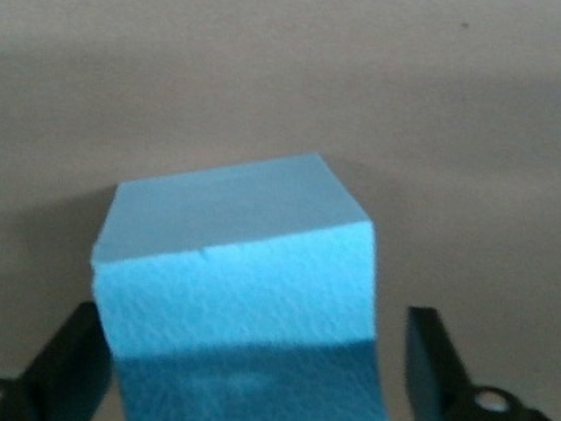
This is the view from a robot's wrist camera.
How much space is there between your fingertips and the blue block at pixel x=234, y=272? Roughly 5.0 cm.
